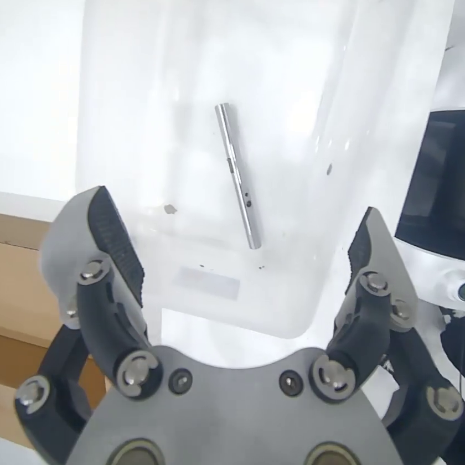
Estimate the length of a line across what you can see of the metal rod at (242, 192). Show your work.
Real size ≈ 15.4 cm
Endpoints: (220, 103), (257, 248)
Apparent size = √((257 - 220)² + (248 - 103)²) = 150 px
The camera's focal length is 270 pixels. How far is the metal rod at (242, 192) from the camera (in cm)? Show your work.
Distance = focal length · real size / apparent size = 270 · 15.4 / 150 = 27.7 cm
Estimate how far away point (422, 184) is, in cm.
61.3
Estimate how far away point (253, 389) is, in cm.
5.7
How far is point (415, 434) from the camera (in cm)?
5.8
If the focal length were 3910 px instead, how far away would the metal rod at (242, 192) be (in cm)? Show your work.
Distance = focal length · real size / apparent size = 3910 · 15.4 / 150 = 401.4 cm
